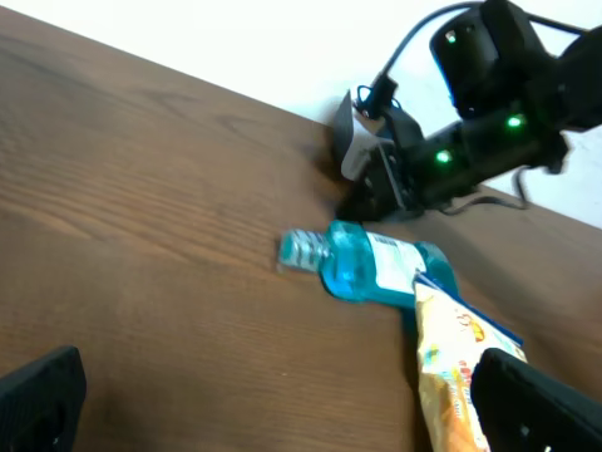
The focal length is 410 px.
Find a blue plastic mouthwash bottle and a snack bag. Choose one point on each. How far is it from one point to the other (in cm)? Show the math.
Blue plastic mouthwash bottle: at (366, 264), depth ≈ 35.3 cm
Snack bag: at (458, 332), depth ≈ 32.2 cm
Gap in the image plane ≈ 8.4 cm
Depth gap = 35.3 − 32.2 = 3.1 cm
Distance = √(gap in the image plane² + depth gap²) = √(8.4² + 3.1²) = 9.0 cm
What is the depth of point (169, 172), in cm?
38.9
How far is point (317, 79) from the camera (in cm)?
58.7
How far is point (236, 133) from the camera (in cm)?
49.7
